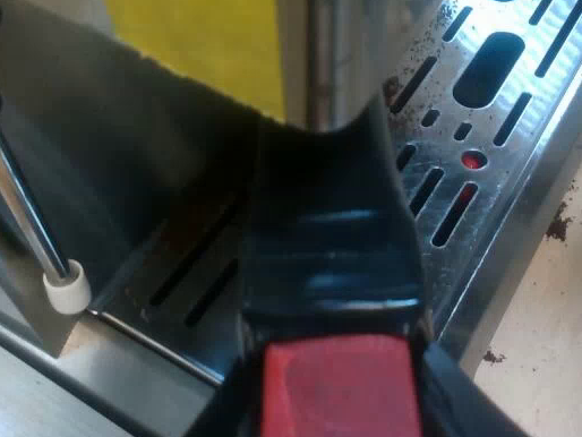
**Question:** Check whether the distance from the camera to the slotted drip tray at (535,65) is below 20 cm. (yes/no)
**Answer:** No

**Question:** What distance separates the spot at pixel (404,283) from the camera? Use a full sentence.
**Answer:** The spot at pixel (404,283) has a depth from the camera of 9.4 cm.

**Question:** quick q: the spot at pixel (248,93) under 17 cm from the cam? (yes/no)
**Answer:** Yes

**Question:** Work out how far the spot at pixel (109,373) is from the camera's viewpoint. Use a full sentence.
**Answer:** Along the camera's viewing axis, the spot at pixel (109,373) is 24.6 cm out.

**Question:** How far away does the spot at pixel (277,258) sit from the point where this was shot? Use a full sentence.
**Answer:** The image puts the spot at pixel (277,258) at a depth of 9.7 cm.

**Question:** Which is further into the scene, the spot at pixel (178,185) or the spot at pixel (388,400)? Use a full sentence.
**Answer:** Of the two, the spot at pixel (178,185) and the spot at pixel (388,400), the farther is the spot at pixel (178,185).

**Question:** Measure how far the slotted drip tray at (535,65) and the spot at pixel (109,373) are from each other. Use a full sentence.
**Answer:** Measured point to point, the slotted drip tray at (535,65) and the spot at pixel (109,373) are 23.6 cm apart.

